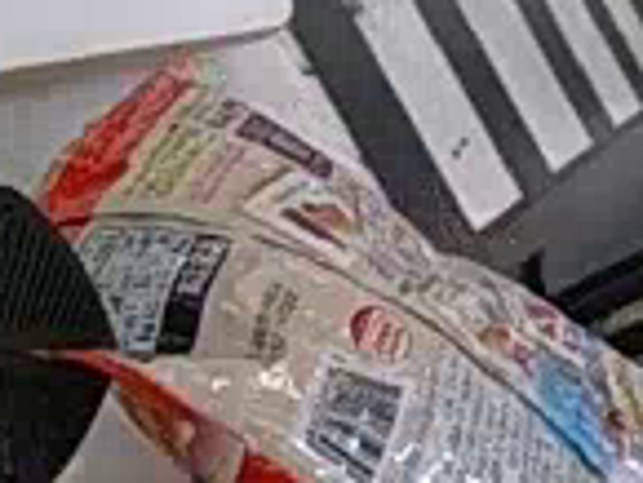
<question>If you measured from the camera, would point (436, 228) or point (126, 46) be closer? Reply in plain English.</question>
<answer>Checking point (436, 228) against point (126, 46), the one with less depth is point (126, 46).</answer>
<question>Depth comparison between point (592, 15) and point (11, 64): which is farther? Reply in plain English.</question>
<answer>Between point (592, 15) and point (11, 64), the more distant from the lens is point (592, 15).</answer>
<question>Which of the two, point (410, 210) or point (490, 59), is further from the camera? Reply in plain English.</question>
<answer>Of point (410, 210) and point (490, 59), the one farther from the camera is point (490, 59).</answer>
